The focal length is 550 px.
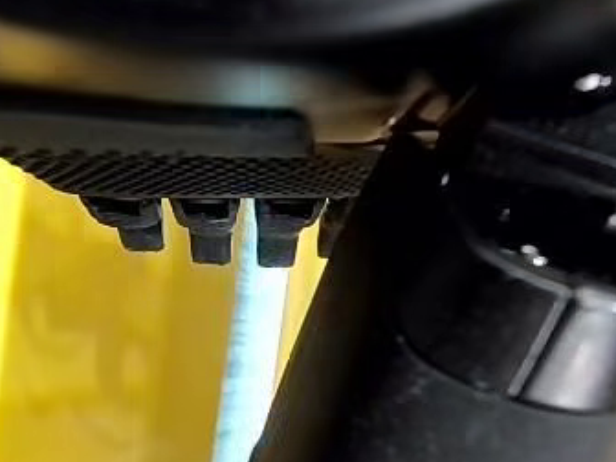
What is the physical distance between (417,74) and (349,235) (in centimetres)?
2.1

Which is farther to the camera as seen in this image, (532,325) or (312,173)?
(312,173)

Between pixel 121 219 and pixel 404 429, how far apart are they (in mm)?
82

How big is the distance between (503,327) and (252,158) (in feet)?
0.12

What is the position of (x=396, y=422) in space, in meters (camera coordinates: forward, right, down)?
(0.064, 0.010, 0.022)

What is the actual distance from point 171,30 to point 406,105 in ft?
0.08

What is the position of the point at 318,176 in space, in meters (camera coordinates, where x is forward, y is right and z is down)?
(0.084, 0.001, -0.008)

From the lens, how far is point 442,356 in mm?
60

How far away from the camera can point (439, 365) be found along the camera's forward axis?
0.06m

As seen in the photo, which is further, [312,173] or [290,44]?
[312,173]

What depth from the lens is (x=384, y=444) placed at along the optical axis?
0.07 meters

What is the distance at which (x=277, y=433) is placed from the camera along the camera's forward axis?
77mm

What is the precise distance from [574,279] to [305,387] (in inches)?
1.35

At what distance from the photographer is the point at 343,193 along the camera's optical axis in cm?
9.4

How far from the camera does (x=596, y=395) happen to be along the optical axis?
61mm

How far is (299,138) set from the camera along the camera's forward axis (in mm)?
63

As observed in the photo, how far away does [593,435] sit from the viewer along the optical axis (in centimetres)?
6.3

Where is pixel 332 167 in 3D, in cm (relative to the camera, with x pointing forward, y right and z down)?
(7.9, 0.3, -0.8)

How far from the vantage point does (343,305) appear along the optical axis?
6.8 centimetres

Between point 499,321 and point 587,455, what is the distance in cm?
2.1

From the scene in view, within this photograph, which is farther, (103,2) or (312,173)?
(312,173)
